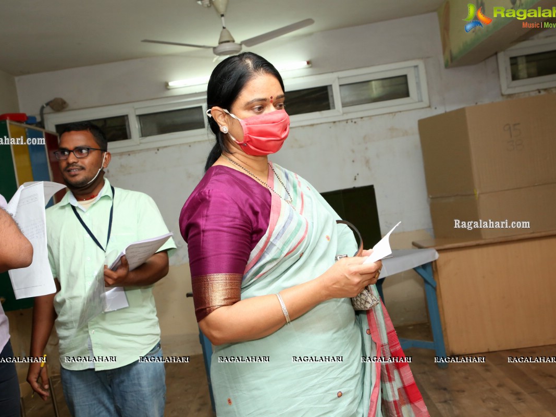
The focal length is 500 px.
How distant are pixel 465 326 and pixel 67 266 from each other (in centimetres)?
275

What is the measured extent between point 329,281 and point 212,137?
10.9 feet

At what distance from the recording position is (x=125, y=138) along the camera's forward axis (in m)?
4.59

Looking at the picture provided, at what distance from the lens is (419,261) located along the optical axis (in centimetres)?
328

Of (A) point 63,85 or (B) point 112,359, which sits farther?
(A) point 63,85

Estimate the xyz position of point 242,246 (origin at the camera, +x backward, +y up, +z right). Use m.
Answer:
(-1.00, -0.08, -0.07)

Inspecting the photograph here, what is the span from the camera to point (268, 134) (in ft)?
3.86

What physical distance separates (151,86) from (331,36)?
1.71 meters

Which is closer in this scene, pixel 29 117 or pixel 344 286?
pixel 344 286

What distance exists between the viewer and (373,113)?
178 inches

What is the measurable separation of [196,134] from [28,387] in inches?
95.4

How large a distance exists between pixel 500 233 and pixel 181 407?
2468 mm

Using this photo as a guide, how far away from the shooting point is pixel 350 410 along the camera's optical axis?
3.66 feet

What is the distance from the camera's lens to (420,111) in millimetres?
4483

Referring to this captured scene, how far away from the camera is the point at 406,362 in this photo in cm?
128

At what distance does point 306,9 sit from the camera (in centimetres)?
385

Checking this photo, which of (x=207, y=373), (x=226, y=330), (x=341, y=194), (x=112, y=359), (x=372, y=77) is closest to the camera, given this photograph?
(x=226, y=330)

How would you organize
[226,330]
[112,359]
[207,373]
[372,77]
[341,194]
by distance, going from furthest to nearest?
[372,77]
[341,194]
[207,373]
[112,359]
[226,330]

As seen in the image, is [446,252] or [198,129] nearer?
[446,252]

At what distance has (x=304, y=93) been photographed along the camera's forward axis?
454 cm

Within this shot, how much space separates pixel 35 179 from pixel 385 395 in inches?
140

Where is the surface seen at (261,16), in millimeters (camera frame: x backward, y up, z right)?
(-3859, 1489, -125)

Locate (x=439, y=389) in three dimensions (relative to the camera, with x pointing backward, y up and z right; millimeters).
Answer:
(-3030, -1097, 979)
